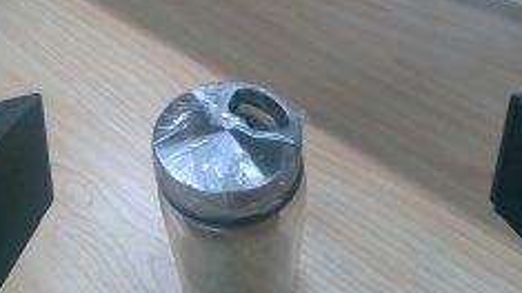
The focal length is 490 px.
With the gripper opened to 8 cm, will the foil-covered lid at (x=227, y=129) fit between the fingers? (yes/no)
yes
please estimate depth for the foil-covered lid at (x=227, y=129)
approx. 19.9 cm
